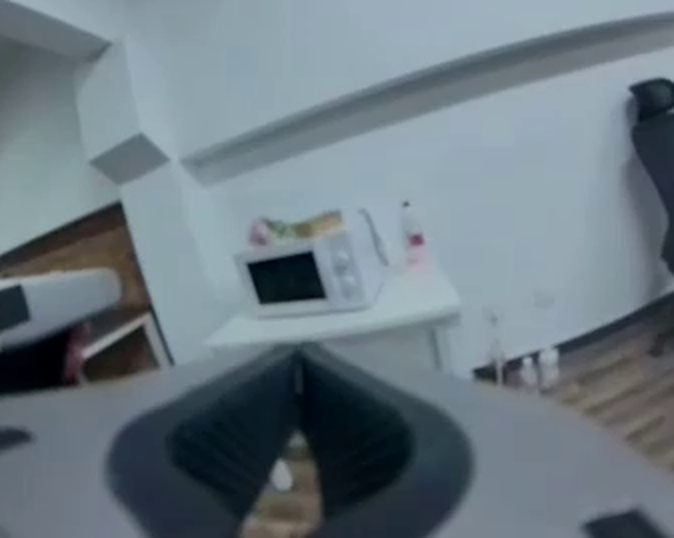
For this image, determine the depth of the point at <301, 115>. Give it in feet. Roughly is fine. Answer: 4
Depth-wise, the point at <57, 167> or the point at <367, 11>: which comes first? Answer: point at <367, 11>
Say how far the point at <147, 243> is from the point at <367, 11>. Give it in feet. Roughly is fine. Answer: 5
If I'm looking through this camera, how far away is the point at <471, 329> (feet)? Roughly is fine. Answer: 5
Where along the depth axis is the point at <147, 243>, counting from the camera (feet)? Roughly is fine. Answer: 4
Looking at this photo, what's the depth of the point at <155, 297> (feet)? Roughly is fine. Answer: 5
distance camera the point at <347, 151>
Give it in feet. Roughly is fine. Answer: 4
